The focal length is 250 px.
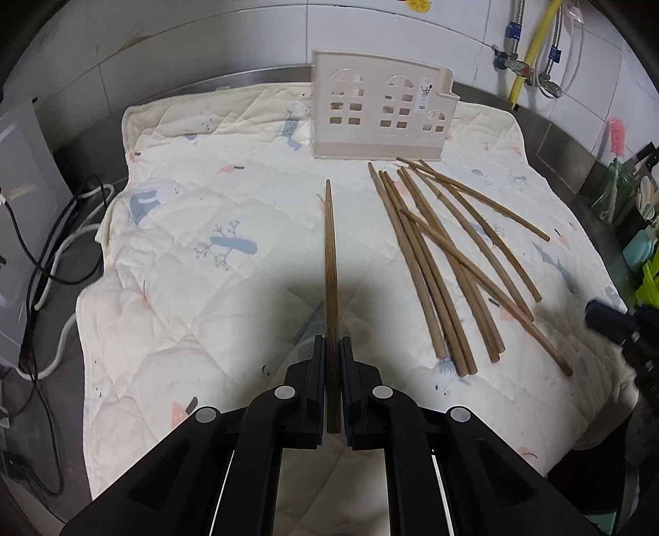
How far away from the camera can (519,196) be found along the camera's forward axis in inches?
11.51

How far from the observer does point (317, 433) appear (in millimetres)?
68

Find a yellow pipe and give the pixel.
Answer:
(535, 45)

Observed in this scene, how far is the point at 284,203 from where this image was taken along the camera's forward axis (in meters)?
0.244

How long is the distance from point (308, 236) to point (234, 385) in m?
0.137

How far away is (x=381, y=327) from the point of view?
0.574 feet

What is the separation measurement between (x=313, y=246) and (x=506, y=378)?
0.194 m

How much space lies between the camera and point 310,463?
12.1cm

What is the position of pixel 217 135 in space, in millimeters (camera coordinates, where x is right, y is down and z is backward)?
(-160, -207, -296)

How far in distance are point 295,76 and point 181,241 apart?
276mm

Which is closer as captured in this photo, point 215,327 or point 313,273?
point 215,327

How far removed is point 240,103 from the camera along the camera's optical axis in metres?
0.270

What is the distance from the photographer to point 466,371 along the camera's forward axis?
0.152 metres

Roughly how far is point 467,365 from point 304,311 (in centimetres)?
12.5

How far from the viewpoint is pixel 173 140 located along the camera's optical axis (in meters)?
0.277

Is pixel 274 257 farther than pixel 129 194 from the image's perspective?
No

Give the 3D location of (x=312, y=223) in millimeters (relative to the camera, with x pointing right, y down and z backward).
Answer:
(-15, -52, -230)

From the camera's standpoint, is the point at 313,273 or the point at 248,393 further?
the point at 313,273
